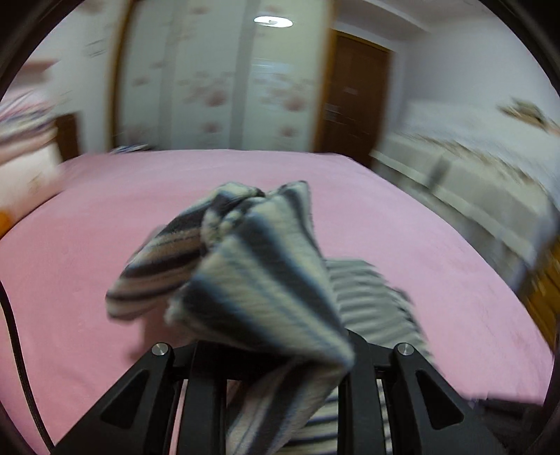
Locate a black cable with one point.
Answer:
[18,350]

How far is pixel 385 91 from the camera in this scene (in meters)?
2.13

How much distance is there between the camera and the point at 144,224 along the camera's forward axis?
42.8cm

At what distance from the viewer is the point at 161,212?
1.575ft

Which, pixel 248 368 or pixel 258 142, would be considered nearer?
pixel 248 368

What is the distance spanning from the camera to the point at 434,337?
8.98 inches

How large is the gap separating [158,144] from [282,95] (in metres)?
1.30

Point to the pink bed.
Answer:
(88, 245)

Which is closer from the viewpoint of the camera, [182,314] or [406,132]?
[182,314]

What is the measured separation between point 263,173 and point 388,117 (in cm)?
260.3

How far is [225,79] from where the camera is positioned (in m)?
1.51

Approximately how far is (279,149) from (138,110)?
5.073 feet

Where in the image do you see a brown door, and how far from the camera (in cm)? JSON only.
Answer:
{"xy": [357, 95], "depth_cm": 217.3}

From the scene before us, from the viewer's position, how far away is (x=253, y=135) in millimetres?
1843

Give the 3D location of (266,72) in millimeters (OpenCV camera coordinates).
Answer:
(-110, -1468, 1507)

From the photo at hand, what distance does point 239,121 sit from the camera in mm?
1760

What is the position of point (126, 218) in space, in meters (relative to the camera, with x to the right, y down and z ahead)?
(-0.382, -0.047, 0.443)

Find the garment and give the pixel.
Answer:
(252,280)

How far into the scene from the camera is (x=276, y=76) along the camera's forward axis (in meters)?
1.54

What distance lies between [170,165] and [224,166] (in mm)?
271
